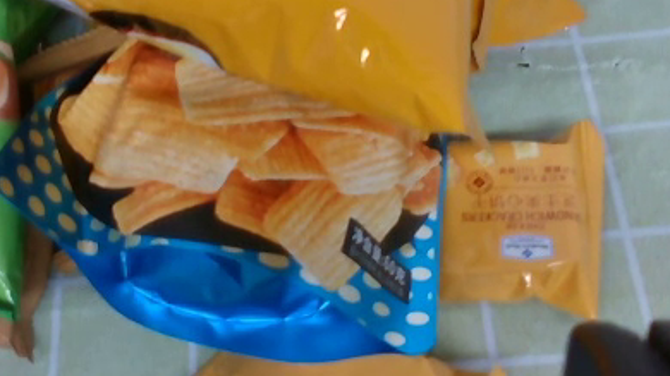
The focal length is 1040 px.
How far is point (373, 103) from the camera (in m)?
0.240
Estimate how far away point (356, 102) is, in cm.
24.5
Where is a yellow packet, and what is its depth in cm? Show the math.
Pixel: (523, 200)
Endpoints: (519, 300), (526, 142)
Apparent size = sqrt((526 - 519)**2 + (300 - 142)**2) = 158 px
True size ~ 5.0 cm
Distance = focal length * true size / apparent size = 1040 * 5.0 / 158 = 32.9 cm
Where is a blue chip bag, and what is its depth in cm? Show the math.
Pixel: (194, 277)
Endpoints: (185, 338), (258, 120)
Apparent size = sqrt((258 - 185)**2 + (338 - 120)**2) = 230 px
True size ~ 6.9 cm
Distance = focal length * true size / apparent size = 1040 * 6.9 / 230 = 31.2 cm
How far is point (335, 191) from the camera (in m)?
0.293
